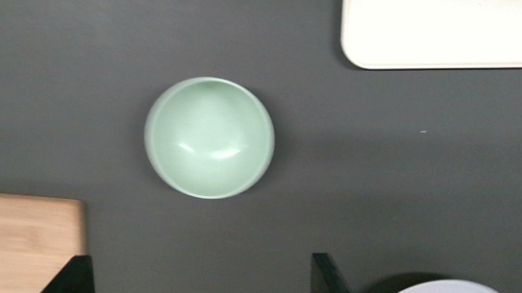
Figure out the distance from the fingertips to the bowl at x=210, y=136. [cm]
29.6
